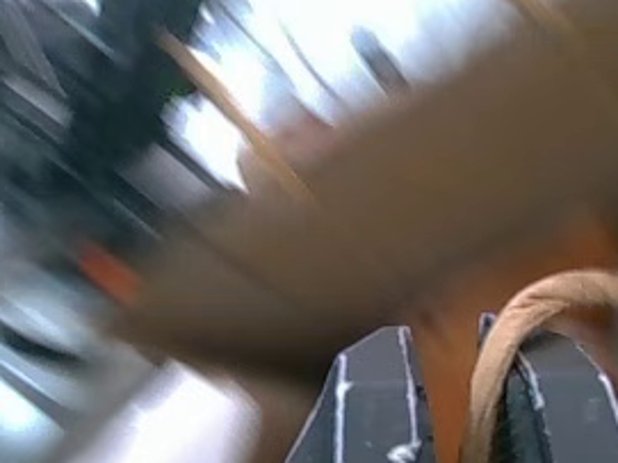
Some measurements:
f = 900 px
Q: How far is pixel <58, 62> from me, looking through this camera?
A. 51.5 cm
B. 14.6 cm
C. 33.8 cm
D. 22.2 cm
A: D.
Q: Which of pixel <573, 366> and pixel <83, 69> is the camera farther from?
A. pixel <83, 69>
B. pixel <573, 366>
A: A.
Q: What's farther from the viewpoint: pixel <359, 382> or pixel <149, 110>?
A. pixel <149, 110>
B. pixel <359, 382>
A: A.
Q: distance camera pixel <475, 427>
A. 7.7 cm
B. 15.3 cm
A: A.
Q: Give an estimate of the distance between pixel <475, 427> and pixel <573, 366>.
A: 1.0 cm
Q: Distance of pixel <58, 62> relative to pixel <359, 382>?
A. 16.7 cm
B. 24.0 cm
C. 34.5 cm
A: A.
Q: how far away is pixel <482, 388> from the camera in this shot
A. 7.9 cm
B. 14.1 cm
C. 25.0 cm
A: A.
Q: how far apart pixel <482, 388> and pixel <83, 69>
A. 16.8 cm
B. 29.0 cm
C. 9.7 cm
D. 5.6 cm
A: A.
